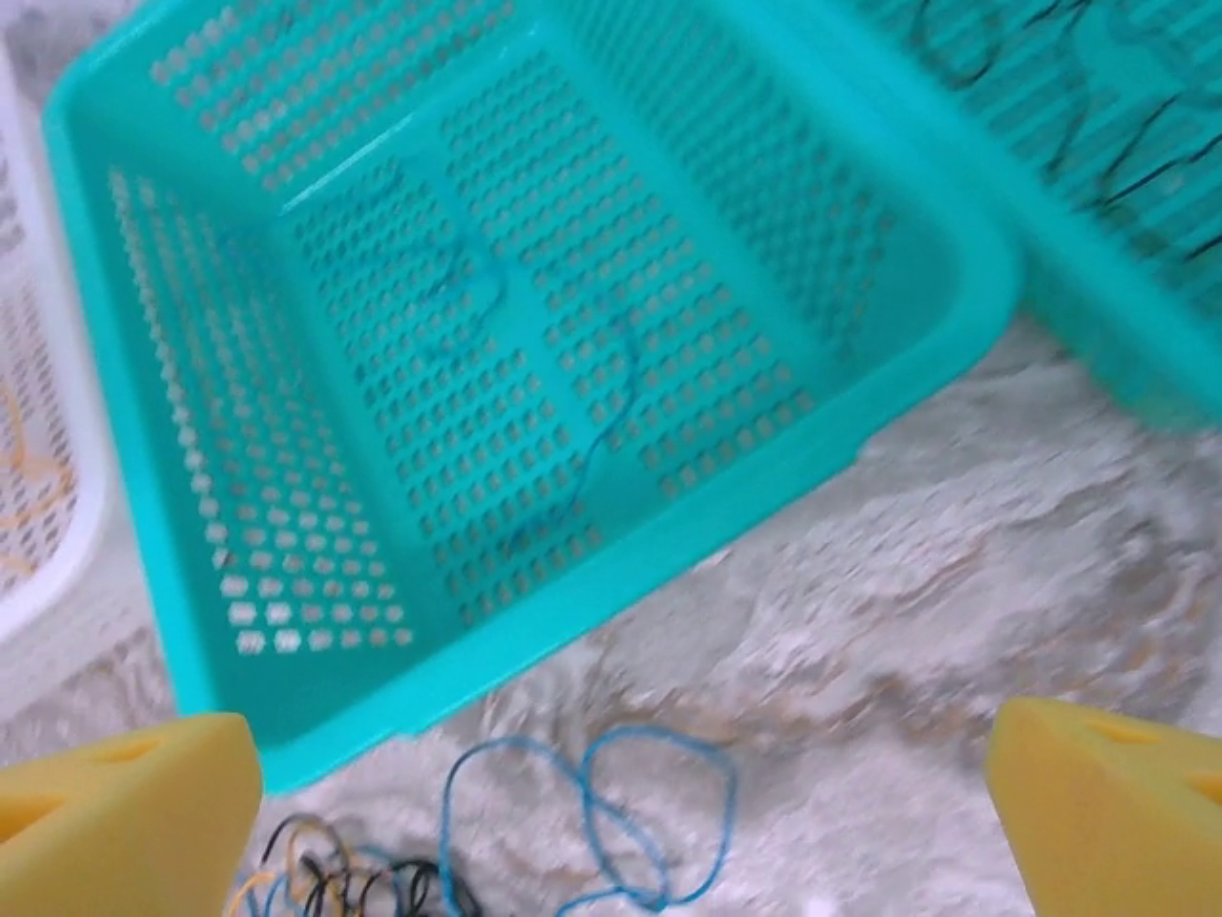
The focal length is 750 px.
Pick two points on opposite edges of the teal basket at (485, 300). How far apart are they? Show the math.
Actual size ≈ 25.8 cm
Edges: (124, 465), (816, 48)
Size in the image = √((816 - 124)² + (465 - 48)²) = 808 px
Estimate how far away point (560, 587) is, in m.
0.191
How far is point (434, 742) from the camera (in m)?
0.300
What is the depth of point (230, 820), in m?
0.089
